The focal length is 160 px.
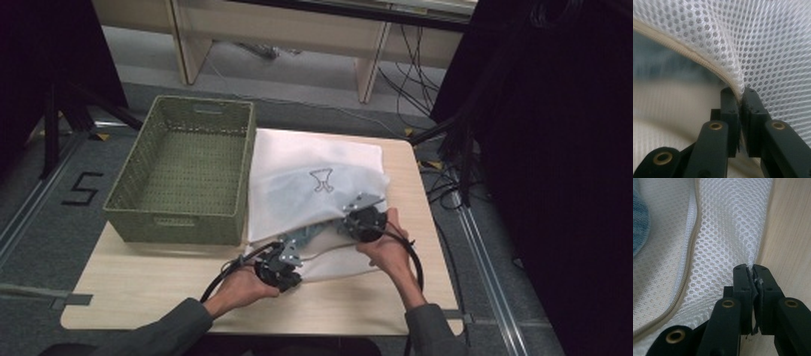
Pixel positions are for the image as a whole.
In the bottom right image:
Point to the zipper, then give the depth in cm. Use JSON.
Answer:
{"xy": [687, 263], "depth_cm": 10.0}

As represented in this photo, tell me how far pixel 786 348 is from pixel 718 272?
0.054 meters

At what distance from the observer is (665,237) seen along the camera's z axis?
108 mm

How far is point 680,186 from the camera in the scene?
0.126 meters

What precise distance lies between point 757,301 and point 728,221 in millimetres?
61

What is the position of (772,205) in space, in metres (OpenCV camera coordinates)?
(0.043, -0.052, 0.133)

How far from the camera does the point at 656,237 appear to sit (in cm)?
10.9

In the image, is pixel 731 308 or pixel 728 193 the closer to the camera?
pixel 731 308

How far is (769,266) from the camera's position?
0.116 metres

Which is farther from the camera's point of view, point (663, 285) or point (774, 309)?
point (663, 285)

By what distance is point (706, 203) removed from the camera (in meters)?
0.120

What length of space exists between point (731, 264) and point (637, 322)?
6.2cm

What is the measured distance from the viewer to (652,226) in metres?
0.112

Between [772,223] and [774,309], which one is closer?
[774,309]

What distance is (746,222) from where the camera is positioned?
0.357ft

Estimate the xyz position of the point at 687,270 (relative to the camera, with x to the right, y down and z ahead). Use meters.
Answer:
(-0.020, 0.002, 0.099)

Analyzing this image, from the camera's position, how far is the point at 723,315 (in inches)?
2.41

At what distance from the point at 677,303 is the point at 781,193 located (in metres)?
0.123
